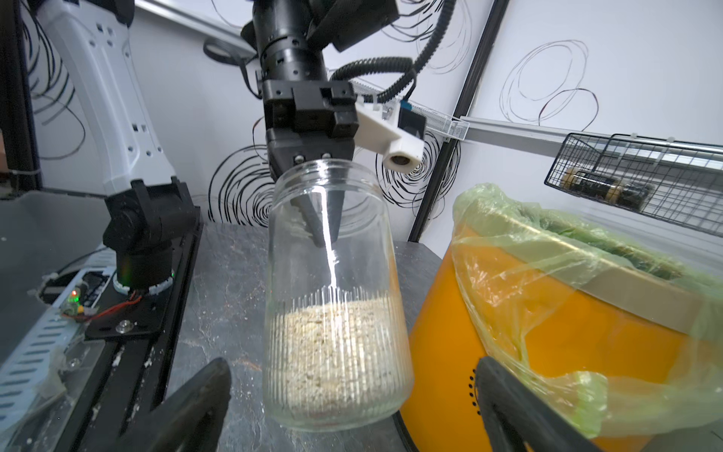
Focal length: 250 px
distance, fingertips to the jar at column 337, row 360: 1.7 centimetres
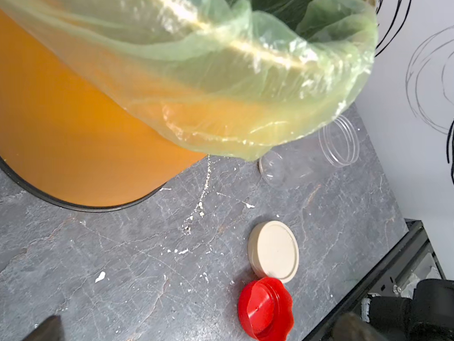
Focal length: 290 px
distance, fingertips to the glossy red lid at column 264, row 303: 32.7 centimetres
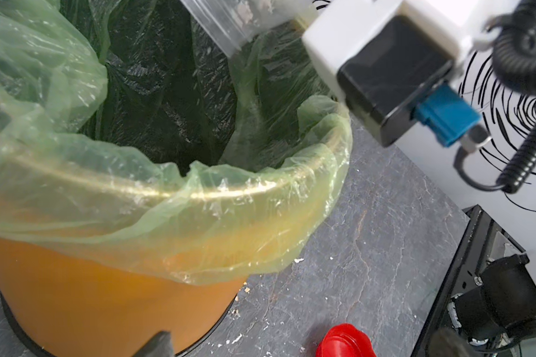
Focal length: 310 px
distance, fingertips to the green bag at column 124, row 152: 8.2 centimetres
